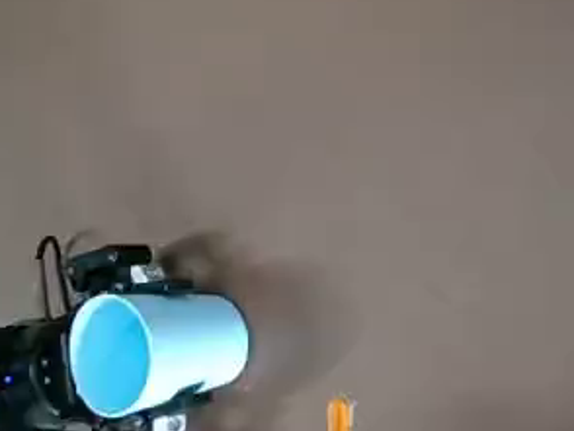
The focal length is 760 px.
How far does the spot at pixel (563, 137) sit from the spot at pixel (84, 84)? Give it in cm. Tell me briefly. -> approx 38.8 centimetres
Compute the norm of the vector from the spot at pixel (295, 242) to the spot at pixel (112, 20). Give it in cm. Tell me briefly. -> ~23.5 centimetres
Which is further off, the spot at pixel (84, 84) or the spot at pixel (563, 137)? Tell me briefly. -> Farther: the spot at pixel (84, 84)
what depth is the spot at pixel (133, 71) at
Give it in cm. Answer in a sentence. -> Its depth is about 54.7 centimetres.
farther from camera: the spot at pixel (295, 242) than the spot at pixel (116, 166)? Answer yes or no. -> no
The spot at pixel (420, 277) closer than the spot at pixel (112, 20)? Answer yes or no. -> yes
